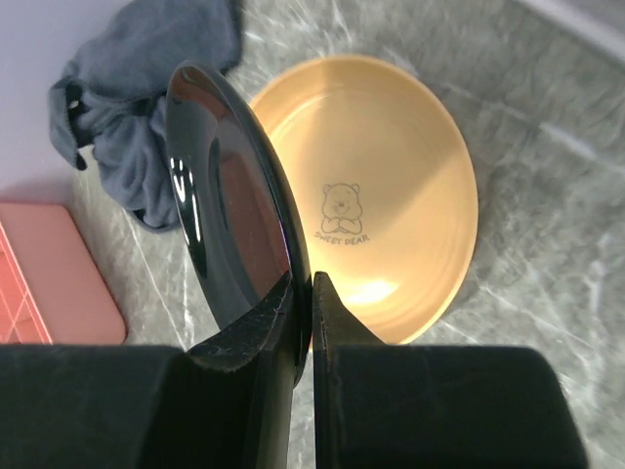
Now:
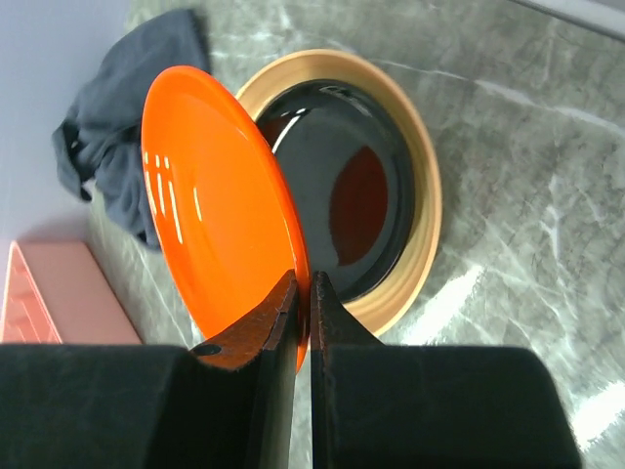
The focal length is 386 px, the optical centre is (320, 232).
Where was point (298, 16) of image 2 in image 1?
[353, 15]
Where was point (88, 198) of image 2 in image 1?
[83, 167]
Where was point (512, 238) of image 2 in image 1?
[551, 285]
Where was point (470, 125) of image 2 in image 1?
[527, 167]
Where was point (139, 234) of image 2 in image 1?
[135, 211]
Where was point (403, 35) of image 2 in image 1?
[470, 61]
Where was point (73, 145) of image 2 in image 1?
[72, 105]
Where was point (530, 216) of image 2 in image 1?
[574, 267]
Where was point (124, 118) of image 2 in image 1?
[137, 88]
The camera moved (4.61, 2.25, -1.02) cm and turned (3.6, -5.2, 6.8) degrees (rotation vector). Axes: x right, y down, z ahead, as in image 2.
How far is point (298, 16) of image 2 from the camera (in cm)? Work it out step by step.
Same point in image 1: (353, 15)
Lens distortion: small
Corrected for the turn = (353, 15) rotated by (-3.6, 5.2, -6.8) degrees = (363, 40)
Disparity in x = 363 - 298 = 65 px
Pixels from centre = 363 - 320 = 43 px
Depth = (focal length × move right - pixels from centre × move ahead) / disparity = (386 × 4.61 - 43 × (-1.02)) / 65 = (1779.46 - (-43.86)) / 65 = 1823.32 / 65 = 28.1 cm
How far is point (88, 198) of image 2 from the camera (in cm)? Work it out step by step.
Same point in image 1: (83, 167)
Lens distortion: small
Corrected for the turn = (83, 167) rotated by (-3.6, 5.2, -6.8) degrees = (126, 219)
Disparity in x = 126 - 88 = 38 px
Pixels from centre = 126 - 320 = -194 px
Depth = (focal length × move right - pixels from centre × move ahead) / disparity = (386 × 4.61 - (-194) × (-1.02)) / 38 = (1779.46 - 197.88) / 38 = 1581.58 / 38 = 41.6 cm
